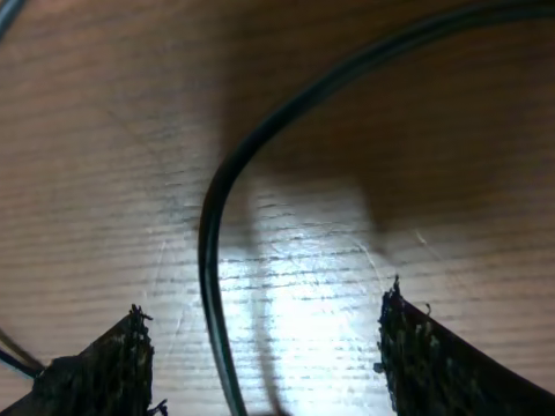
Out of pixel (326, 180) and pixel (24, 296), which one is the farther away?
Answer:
pixel (24, 296)
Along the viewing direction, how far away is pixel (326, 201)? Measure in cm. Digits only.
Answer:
11.5
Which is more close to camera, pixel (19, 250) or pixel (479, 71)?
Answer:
pixel (479, 71)
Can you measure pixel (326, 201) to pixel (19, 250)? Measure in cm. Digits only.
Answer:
11.2
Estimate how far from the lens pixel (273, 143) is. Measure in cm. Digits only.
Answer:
11.1
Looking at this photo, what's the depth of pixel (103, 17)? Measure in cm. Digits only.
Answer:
10.5
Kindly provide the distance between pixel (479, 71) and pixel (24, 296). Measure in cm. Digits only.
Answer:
16.8
